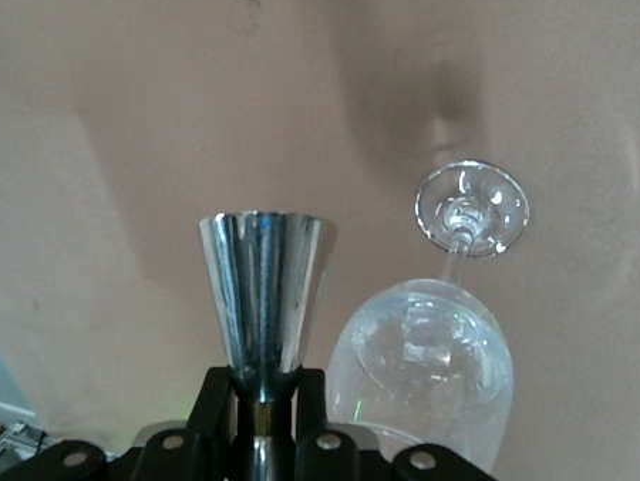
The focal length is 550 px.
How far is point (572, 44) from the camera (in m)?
0.277
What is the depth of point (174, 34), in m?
0.366
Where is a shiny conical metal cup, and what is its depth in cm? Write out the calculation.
Location: (268, 258)
Opposite edges: (267, 212), (267, 400)
Span in pixels = 400 − 212 = 188 px
Actual span ≈ 4.8 cm
Distance = focal length × actual span / span in pixels = 550 × 4.8 / 188 = 14.0 cm
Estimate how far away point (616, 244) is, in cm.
32.2
